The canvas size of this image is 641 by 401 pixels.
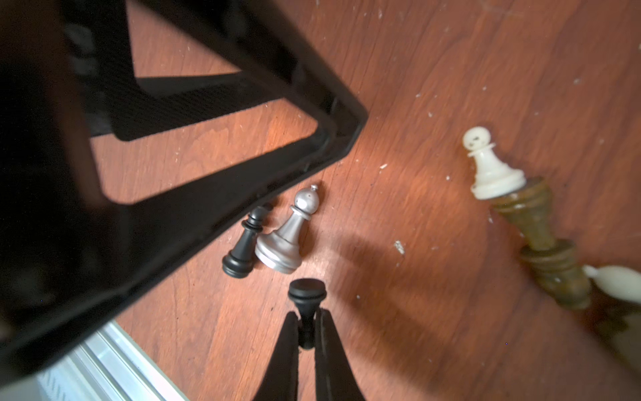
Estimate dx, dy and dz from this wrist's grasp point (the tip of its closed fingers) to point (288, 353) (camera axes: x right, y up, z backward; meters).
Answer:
(-0.008, 0.005, 0.024)

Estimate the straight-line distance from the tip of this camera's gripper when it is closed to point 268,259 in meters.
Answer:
0.04

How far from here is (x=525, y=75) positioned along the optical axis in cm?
8.5

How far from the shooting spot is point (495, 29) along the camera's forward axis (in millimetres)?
88

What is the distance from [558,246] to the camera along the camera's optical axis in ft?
0.25

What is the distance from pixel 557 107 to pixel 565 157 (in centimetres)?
1.7

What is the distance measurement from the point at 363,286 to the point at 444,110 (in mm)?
82

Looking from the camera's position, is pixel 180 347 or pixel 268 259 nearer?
pixel 268 259

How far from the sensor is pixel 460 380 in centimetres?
9.5

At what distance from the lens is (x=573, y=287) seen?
0.238 feet

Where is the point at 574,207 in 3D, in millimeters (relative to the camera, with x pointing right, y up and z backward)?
(95, -3, -80)

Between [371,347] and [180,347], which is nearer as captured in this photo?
[371,347]

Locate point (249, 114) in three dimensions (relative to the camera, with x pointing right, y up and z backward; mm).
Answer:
(-37, 46, -134)

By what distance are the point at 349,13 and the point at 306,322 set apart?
13.4 centimetres

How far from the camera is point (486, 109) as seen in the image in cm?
8.9

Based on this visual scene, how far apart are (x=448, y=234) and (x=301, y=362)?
97 millimetres

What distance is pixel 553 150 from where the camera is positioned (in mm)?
82

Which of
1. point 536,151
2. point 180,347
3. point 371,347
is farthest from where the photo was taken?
point 180,347

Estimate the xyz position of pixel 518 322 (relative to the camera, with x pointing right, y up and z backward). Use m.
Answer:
(0.081, -0.045, -0.087)

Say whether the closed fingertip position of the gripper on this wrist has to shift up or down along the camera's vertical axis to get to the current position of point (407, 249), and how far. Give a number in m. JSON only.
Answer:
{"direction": "up", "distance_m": 0.029}

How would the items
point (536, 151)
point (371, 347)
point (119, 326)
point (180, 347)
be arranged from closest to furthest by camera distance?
point (536, 151), point (371, 347), point (180, 347), point (119, 326)

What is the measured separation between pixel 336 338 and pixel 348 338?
4.2 cm

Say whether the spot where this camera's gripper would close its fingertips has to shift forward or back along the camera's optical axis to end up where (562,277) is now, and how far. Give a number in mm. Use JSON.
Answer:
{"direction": "back", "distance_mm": 22}

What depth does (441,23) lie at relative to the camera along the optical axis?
0.10m

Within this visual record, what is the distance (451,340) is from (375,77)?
11.4 cm

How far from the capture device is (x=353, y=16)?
109 millimetres

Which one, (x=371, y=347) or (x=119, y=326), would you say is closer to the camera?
(x=371, y=347)
